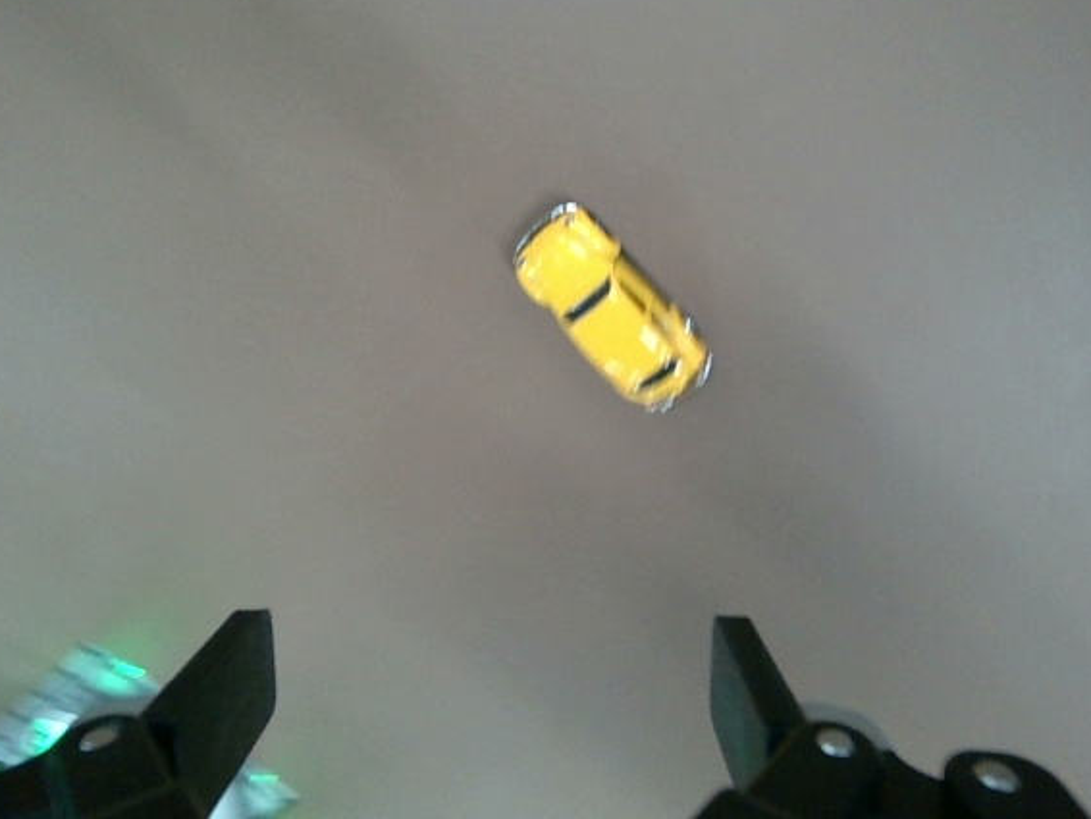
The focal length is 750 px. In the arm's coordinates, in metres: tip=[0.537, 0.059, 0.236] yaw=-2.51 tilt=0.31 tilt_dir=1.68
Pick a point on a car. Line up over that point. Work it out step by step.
Car: at (635, 336)
Where the gripper would land: (587, 330)
Offset right in the picture ≈ 0.022 m
Offset up in the picture ≈ -0.002 m
Picture right, in the arm's axes = (cos(yaw), sin(yaw)) = (cos(-2.51), sin(-2.51)) = (-0.807, -0.590)
Picture up, in the arm's axes = (-sin(yaw), cos(yaw)) = (0.590, -0.807)
Move = offset right × picture right + offset up × picture up = 0.022 × (-0.807, -0.590) + (-0.002) × (0.590, -0.807) = (-0.019, -0.011) m
Goal = tip + move = (0.537, 0.059) + (-0.019, -0.011) = (0.518, 0.048) m
Distance to move = √((-0.019)² + (-0.011)²) = 0.022 m
Lined up already (within 0.02 m)? 0.022 ≥ 0.02, so no
